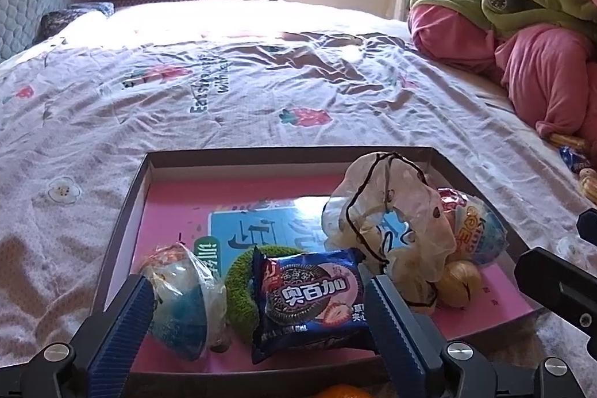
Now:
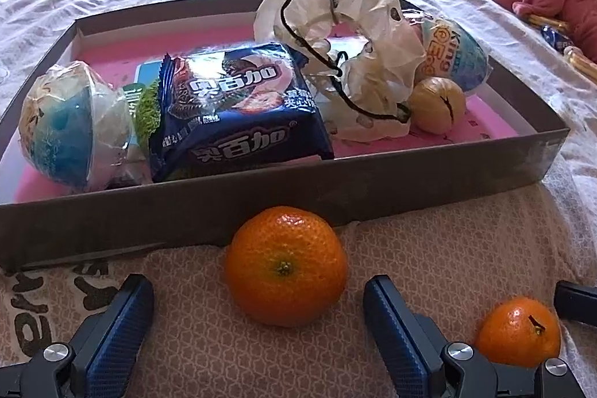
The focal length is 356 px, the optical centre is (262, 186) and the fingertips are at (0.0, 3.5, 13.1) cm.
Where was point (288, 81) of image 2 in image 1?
[354, 296]
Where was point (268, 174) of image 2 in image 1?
[336, 367]
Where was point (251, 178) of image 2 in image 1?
[325, 369]
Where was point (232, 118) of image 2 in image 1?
[316, 329]
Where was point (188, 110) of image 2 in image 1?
[283, 318]
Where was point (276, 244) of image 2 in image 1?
out of view
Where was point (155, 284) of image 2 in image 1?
out of view
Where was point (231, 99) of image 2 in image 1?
[314, 310]
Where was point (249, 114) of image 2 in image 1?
[328, 327]
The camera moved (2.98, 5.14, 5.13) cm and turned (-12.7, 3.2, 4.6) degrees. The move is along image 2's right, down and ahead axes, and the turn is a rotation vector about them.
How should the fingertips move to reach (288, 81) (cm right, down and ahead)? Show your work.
Match in image 1: (354, 296)
Lens distortion: too large to triangulate
Depth by eye ≈ 12.8 cm
Right of the camera = (x - centre x) · depth / focal length = (288 - 262) · 12.8 / 356 = 0.9 cm
Down from the camera = (y - centre y) · depth / focal length = (81 - 186) · 12.8 / 356 = -3.8 cm
Offset = (right, down, depth) - fingertips = (0.9, -3.8, 12.8) - (0.0, 3.5, 13.1) = (0.9, -7.3, -0.3) cm
Would the fingertips close on that exact spot? no
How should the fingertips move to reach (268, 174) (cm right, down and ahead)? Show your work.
Match in image 1: (336, 367)
Lens distortion: too large to triangulate
Depth by eye ≈ 11.5 cm
Right of the camera = (x - centre x) · depth / focal length = (268 - 262) · 11.5 / 356 = 0.2 cm
Down from the camera = (y - centre y) · depth / focal length = (174 - 186) · 11.5 / 356 = -0.4 cm
Offset = (right, down, depth) - fingertips = (0.2, -0.4, 11.5) - (0.0, 3.5, 13.1) = (0.2, -3.9, -1.6) cm
Would the fingertips close on that exact spot? no
